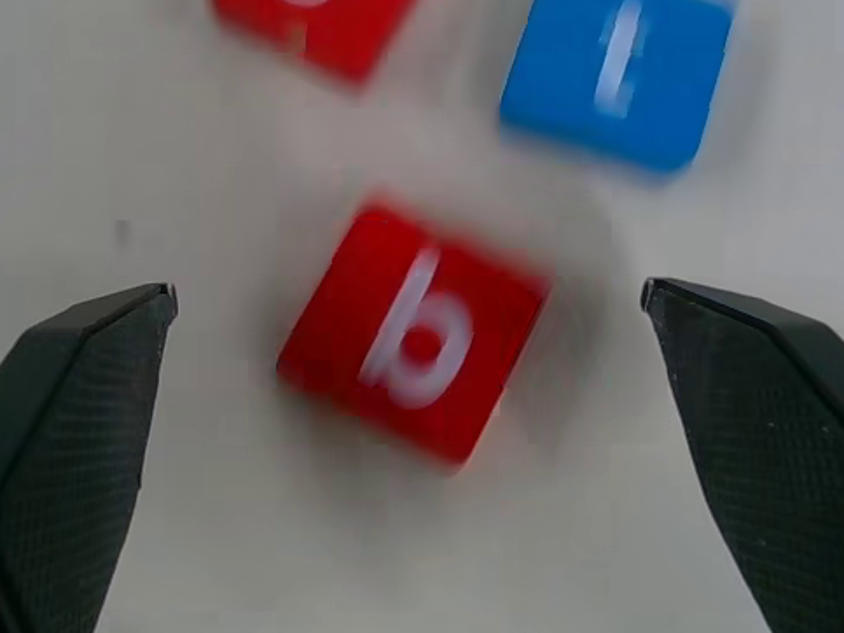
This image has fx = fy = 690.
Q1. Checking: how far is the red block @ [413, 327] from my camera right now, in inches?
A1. Approximately 4.3 in.

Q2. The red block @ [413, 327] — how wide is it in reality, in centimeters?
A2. Approximately 3.3 cm.

